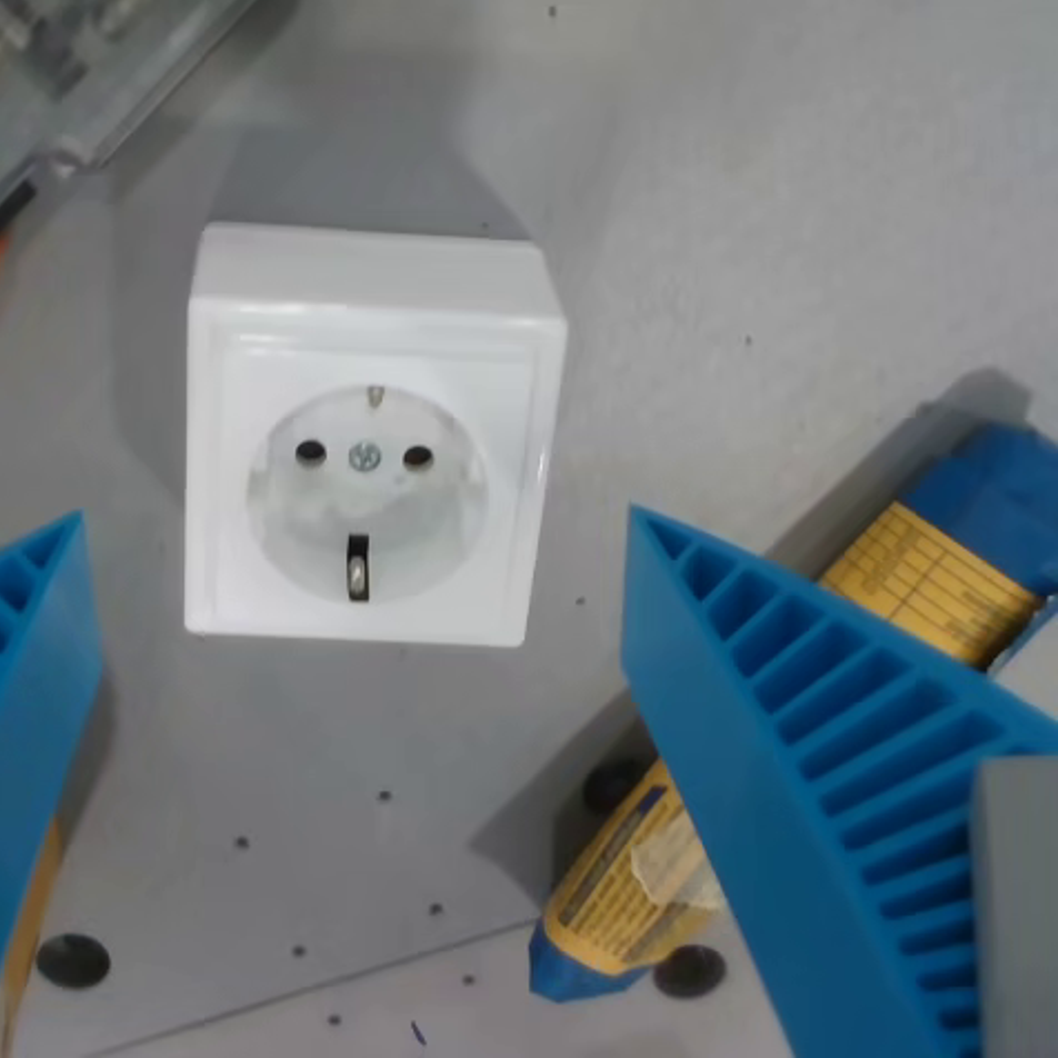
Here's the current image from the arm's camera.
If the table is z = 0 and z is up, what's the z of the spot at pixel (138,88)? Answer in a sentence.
Its height is 1.5 centimetres.
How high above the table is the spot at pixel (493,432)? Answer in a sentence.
Its height is 4.9 centimetres.
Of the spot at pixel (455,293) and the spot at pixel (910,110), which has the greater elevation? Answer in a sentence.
The spot at pixel (455,293) is higher.
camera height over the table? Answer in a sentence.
The camera is at 25.1 centimetres.
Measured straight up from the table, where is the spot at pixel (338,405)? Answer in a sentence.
Its height is 3.6 centimetres.
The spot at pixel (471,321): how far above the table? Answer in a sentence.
Its height is 4.5 centimetres.
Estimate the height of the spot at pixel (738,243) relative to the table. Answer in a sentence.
It's 0.0 centimetres up.
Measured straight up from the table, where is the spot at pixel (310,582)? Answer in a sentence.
It's 4.8 centimetres up.
